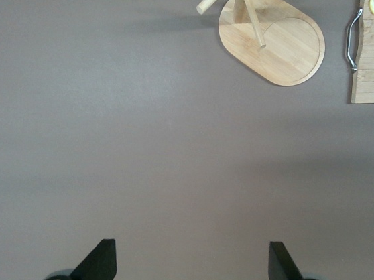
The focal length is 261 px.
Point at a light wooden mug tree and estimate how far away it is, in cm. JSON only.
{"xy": [274, 37], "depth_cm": 50.5}
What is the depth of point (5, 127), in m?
0.568
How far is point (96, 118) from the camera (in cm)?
55.7
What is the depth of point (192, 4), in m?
0.504
